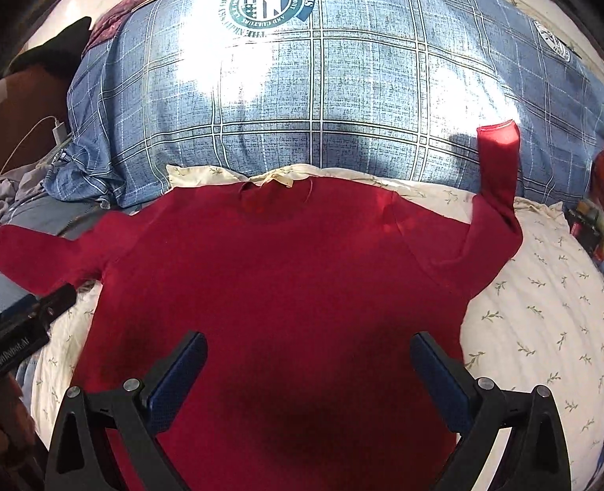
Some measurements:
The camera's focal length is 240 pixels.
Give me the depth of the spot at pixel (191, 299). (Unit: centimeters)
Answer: About 20 centimetres.
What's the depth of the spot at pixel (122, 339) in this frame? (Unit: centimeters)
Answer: Looks like 17 centimetres.
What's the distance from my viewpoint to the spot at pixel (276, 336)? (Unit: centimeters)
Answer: Maybe 17 centimetres.
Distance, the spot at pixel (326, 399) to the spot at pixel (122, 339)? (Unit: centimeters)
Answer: Approximately 18 centimetres.
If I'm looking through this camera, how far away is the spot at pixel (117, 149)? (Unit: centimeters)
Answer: The spot at pixel (117, 149) sits about 34 centimetres away.
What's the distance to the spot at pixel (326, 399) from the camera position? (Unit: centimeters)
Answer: Roughly 13 centimetres.
